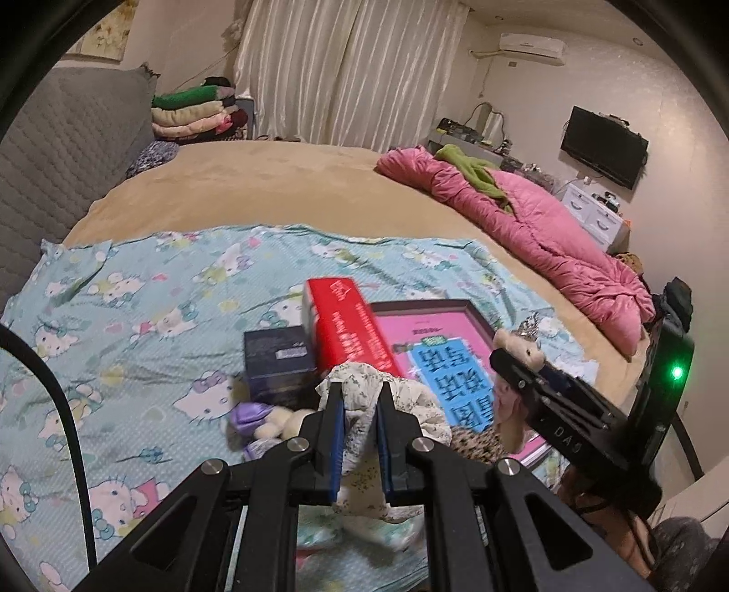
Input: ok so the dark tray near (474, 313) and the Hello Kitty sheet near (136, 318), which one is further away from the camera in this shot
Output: the dark tray
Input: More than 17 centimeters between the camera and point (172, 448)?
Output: yes
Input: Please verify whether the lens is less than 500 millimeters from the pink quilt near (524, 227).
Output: no
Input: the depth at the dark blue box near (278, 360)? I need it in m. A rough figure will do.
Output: 0.28 meters
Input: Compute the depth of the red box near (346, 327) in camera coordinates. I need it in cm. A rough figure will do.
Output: 30 centimeters
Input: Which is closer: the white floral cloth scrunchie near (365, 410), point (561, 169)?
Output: the white floral cloth scrunchie near (365, 410)
